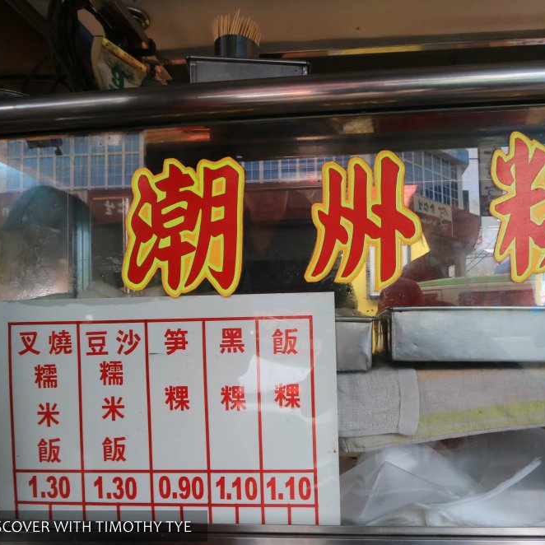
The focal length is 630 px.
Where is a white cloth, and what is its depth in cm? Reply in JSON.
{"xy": [379, 402], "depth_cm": 78.0}
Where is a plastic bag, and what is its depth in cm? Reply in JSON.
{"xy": [472, 484], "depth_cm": 82.0}
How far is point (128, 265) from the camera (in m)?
0.783
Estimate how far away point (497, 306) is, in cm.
76.3
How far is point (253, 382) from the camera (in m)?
0.760
